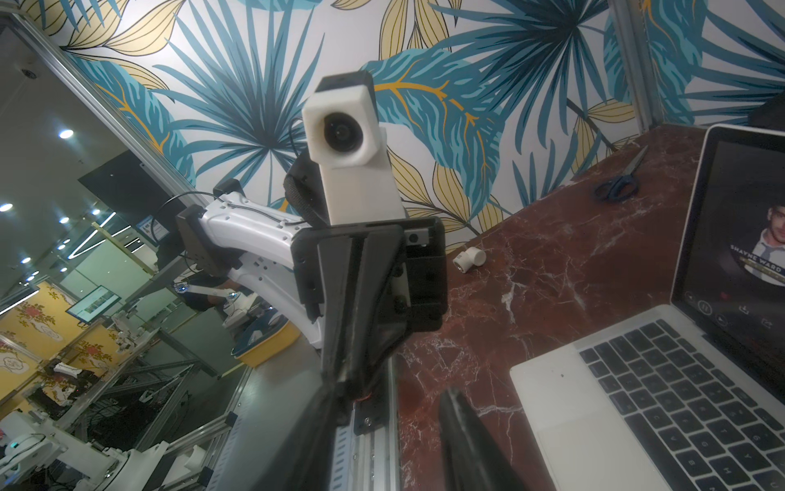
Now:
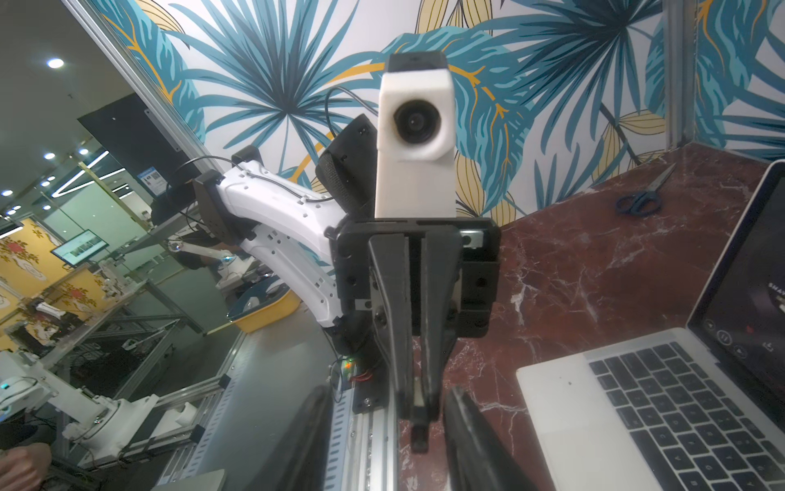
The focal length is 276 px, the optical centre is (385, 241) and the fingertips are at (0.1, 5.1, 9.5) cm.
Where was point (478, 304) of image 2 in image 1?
[431, 298]
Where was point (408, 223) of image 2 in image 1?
[357, 227]
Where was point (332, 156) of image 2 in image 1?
[294, 178]
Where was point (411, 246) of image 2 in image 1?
[354, 246]
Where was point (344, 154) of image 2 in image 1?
[304, 175]
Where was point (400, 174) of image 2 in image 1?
[340, 182]
